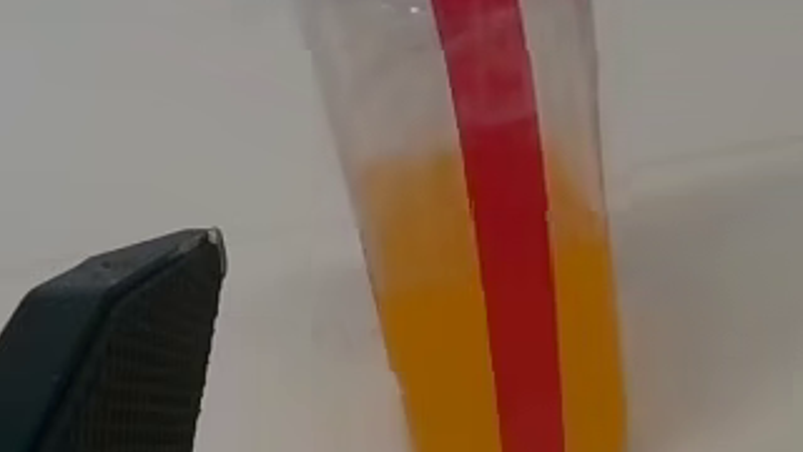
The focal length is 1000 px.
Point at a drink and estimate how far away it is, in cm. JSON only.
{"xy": [488, 362], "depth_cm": 17.1}
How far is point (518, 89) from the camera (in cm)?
14.8
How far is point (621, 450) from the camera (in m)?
0.188
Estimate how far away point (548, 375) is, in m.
0.174
